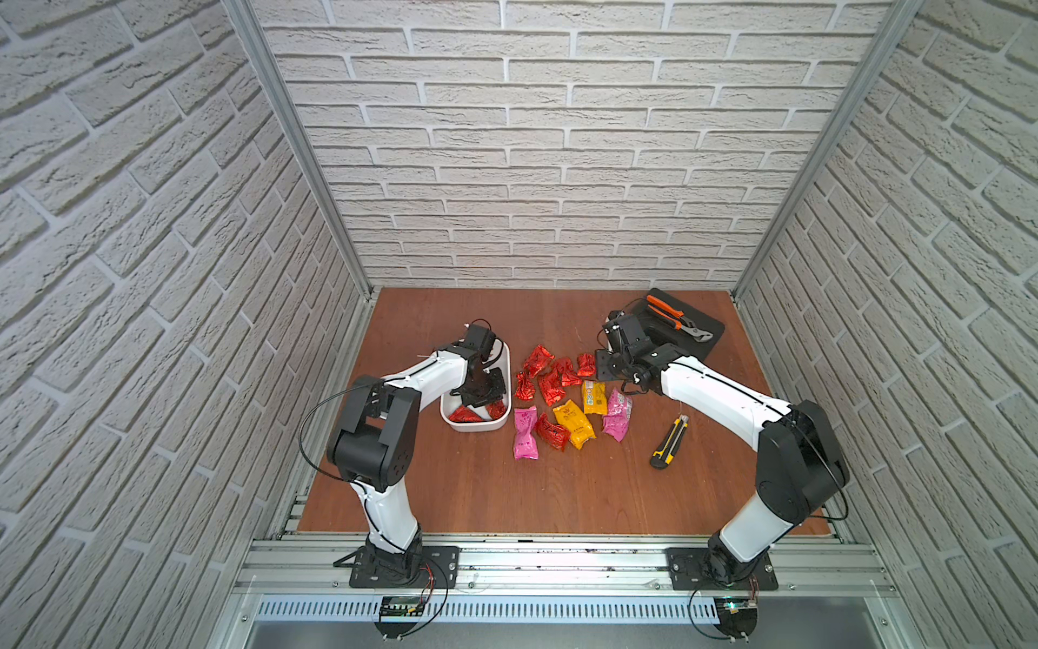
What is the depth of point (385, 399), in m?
0.54
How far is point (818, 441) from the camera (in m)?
0.47
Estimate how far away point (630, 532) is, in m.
0.80
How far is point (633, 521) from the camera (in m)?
0.82
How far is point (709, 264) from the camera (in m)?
1.19
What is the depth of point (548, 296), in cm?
123.5
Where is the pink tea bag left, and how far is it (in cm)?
(525, 441), 87.4 cm
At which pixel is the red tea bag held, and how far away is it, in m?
(524, 390), 0.981 m
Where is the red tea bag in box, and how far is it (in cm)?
(538, 359), 103.6 cm
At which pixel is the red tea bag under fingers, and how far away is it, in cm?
(564, 366), 102.1 cm
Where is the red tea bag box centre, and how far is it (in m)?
(550, 384), 0.987 m
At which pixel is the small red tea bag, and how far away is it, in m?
(558, 437), 0.892 m
